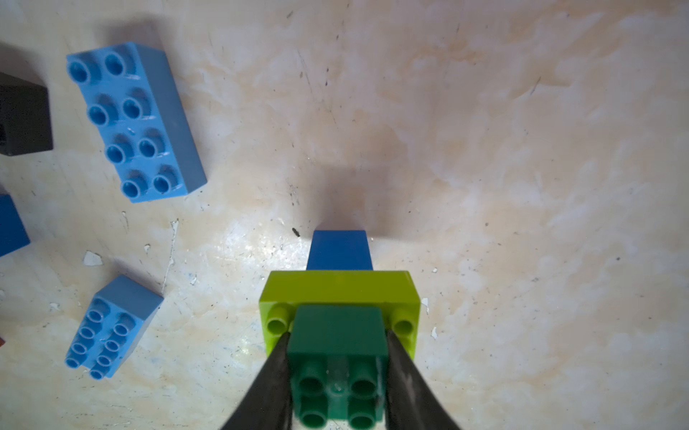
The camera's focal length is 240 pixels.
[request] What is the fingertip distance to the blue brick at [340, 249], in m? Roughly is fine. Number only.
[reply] 0.05
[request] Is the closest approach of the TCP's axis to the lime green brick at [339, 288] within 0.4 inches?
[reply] No
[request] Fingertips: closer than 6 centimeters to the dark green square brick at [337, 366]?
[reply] Yes
